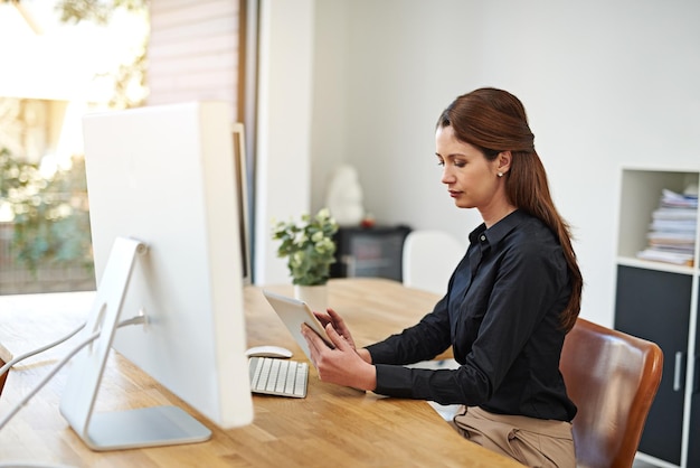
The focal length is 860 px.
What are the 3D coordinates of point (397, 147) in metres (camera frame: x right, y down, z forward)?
(0.30, -0.55, 5.43)

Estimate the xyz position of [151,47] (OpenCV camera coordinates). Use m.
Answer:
(-1.11, -1.04, 4.79)

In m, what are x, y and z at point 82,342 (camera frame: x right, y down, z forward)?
(-0.47, 0.19, 1.51)

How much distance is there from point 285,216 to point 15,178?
1.47 meters

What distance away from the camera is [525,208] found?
1.91 metres

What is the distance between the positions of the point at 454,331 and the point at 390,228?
3.26m

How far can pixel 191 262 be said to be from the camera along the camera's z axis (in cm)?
128

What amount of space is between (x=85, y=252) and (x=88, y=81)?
93cm

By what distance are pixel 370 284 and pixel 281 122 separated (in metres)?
1.80

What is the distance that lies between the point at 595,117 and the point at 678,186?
0.61 m

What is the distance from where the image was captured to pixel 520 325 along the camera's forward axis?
175 centimetres

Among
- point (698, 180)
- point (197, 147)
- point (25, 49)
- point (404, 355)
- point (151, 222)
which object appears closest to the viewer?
point (197, 147)

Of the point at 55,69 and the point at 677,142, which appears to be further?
the point at 55,69

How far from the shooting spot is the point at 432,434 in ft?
5.28

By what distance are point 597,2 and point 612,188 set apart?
35.9 inches

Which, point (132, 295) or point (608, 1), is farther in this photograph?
point (608, 1)

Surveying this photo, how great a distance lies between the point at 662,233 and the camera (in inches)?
141

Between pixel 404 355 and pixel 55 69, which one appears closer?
pixel 404 355

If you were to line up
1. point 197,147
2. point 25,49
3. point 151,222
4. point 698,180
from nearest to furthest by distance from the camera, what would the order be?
point 197,147, point 151,222, point 698,180, point 25,49

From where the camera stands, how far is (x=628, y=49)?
4.02m

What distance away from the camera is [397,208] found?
17.9ft

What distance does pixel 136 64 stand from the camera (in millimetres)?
4754

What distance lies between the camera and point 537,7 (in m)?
4.50
